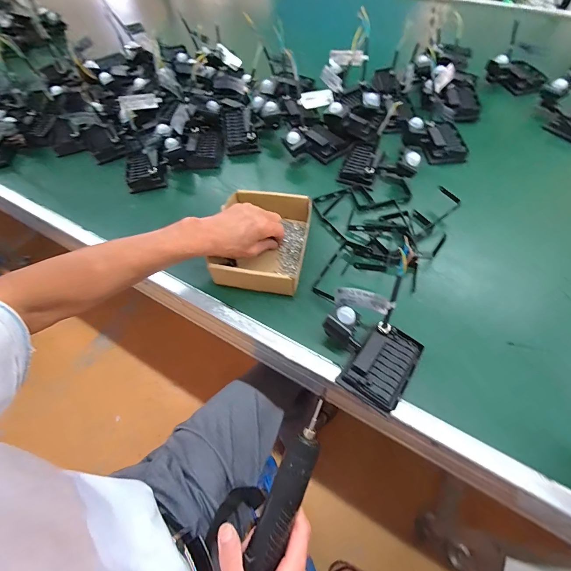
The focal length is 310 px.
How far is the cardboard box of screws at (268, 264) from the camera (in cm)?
51.2
